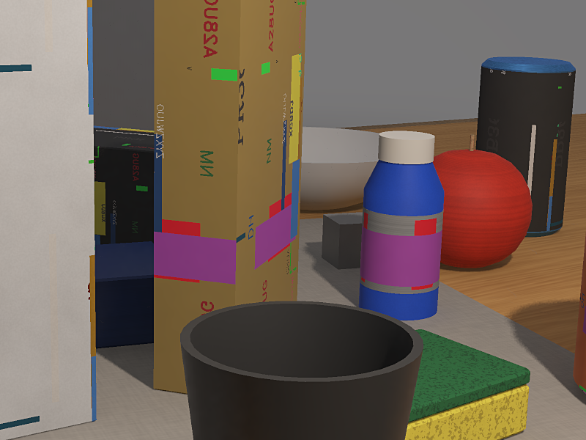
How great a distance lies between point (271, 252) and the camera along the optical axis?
541mm

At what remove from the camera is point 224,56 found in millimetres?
476

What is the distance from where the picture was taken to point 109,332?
56.9cm

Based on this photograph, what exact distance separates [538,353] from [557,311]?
3.21 inches

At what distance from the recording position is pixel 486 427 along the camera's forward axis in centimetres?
46.7

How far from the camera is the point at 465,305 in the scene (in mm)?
657

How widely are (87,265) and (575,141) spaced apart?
2.897 ft

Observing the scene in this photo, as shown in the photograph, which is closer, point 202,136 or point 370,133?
point 202,136

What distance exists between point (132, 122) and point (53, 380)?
4938mm

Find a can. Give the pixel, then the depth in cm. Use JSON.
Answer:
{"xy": [530, 128], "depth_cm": 80.4}

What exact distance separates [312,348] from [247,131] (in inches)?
5.46

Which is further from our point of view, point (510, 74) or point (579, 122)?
point (579, 122)

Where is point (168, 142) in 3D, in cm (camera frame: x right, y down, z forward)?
(-5.3, -3.3, 49.2)

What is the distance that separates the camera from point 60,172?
1.481 feet

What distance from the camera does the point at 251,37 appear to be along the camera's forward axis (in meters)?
0.486

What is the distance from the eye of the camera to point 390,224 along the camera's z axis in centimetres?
61.6

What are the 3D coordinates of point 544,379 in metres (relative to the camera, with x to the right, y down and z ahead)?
(0.119, 0.075, 0.547)

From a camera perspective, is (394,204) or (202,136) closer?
(202,136)
